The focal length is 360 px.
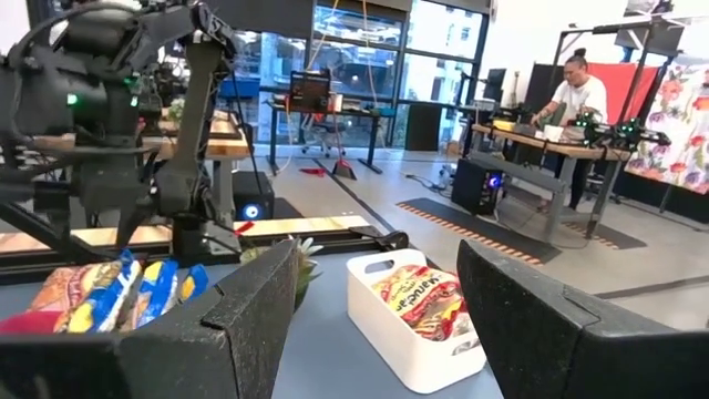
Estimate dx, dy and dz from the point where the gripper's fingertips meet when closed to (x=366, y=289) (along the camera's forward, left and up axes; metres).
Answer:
(0.365, -0.007, -0.103)

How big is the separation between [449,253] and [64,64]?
2.503m

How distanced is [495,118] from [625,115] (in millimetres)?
1076

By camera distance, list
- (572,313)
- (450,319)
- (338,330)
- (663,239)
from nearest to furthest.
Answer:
(572,313) → (450,319) → (338,330) → (663,239)

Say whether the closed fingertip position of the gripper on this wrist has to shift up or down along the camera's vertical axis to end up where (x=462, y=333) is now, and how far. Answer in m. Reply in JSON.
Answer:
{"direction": "down", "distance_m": 0.133}

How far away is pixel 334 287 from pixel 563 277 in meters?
2.389

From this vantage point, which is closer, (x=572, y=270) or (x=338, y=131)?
(x=572, y=270)

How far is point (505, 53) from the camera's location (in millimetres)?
4636

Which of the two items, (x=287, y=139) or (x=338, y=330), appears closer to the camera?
(x=338, y=330)

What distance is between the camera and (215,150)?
1454 millimetres

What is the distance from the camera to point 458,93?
509.8cm

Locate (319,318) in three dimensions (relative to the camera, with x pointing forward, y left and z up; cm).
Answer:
(52.2, 4.7, -17.6)

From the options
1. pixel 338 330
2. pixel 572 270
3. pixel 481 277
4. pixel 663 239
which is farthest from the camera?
pixel 663 239

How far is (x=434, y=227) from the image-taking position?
300.7 centimetres

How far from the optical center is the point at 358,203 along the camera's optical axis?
3293 millimetres

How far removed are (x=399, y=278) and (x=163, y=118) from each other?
139.5cm

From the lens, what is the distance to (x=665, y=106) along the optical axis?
3689 millimetres

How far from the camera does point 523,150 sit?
349.7 cm

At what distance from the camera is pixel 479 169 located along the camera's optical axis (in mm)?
3396

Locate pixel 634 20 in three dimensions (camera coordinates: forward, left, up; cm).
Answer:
(367.4, -289.7, 180.9)

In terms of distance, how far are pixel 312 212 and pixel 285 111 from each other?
1.296 m

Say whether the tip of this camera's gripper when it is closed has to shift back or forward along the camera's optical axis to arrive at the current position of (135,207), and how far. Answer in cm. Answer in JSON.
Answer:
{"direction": "forward", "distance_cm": 29.2}

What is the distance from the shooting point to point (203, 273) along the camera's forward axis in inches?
15.09

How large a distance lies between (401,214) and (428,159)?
210.0 cm

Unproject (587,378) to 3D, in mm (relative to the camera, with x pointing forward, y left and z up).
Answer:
(57, -38, -29)

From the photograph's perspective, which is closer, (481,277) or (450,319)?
(481,277)

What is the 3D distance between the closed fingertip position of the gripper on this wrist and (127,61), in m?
0.391
